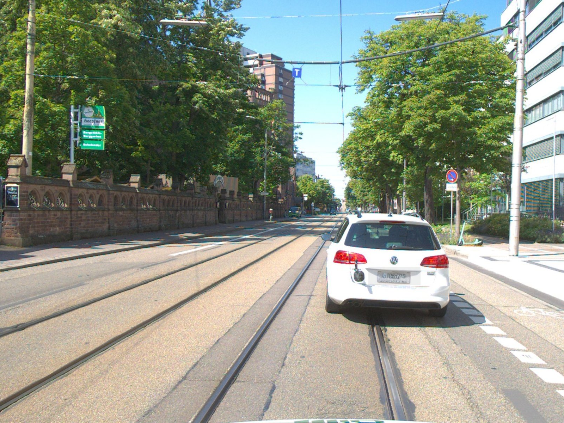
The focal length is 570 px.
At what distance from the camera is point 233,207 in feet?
177

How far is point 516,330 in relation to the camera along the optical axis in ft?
24.6

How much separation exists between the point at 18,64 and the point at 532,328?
73.6 feet

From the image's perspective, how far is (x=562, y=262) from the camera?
16.7 m

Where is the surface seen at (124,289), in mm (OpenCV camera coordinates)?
(-2916, 1377, 10706)

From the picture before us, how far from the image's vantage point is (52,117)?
2353 cm

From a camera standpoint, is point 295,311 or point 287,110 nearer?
point 295,311

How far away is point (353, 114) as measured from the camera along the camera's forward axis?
39.9 metres

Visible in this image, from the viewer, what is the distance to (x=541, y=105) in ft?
150

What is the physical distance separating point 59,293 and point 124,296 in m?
1.17

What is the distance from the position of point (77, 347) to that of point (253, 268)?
8.66 m

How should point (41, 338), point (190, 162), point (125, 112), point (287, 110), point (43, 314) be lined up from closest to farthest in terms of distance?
point (41, 338), point (43, 314), point (125, 112), point (190, 162), point (287, 110)

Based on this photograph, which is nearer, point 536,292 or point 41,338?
point 41,338

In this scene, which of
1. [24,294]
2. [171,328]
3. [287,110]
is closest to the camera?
[171,328]

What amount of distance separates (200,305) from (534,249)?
1880 centimetres

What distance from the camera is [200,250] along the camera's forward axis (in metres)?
20.3

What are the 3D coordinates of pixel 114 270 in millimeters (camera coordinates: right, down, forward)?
(-3985, 1343, 13738)

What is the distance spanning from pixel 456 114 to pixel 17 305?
2153 cm

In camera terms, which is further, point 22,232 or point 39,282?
point 22,232

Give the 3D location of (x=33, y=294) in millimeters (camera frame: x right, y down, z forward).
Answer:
(-4271, 1354, 10030)

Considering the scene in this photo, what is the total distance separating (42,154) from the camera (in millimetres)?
24896

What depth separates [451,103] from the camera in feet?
90.0

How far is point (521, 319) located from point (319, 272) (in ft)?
19.7
